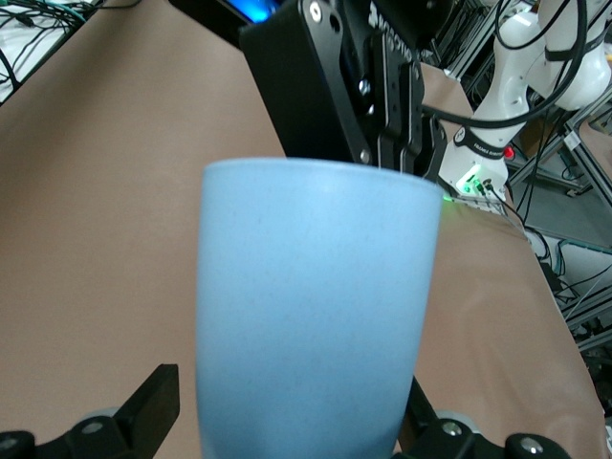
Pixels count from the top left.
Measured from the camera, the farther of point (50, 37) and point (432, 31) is point (50, 37).
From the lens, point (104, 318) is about 510mm away.
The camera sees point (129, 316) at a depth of 524mm.
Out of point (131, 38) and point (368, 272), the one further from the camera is point (131, 38).
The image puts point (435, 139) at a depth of 199mm.
